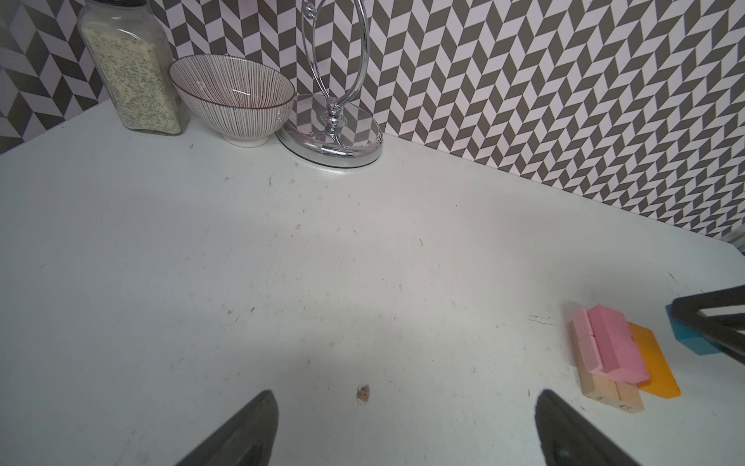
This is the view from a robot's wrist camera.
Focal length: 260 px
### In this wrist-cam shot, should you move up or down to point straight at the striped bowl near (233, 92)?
Up.

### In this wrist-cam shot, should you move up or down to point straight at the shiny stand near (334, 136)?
Up.

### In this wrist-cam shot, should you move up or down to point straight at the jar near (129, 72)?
Up.

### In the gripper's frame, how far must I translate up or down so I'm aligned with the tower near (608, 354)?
Go 0.089 m down.

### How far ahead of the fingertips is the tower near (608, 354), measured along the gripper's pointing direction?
I'd say 0.105 m.

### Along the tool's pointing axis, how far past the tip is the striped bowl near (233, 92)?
0.312 m from the fingertips.

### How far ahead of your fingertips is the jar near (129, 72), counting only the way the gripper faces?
The jar near (129, 72): 0.224 m.

